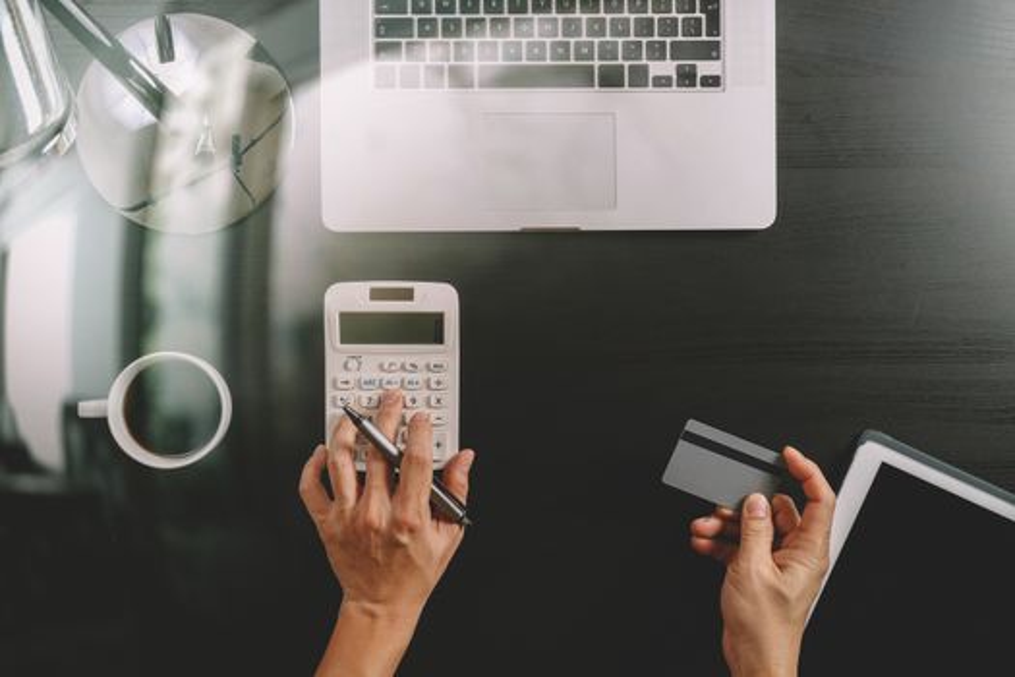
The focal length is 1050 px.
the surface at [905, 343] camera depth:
87 cm.
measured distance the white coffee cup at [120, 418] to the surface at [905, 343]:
63 cm.
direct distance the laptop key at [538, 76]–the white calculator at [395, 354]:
25 cm.
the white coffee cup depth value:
81 cm.
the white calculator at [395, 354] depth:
83 cm.
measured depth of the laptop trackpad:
83 cm.
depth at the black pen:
82 cm.
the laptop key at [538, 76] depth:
83 cm.
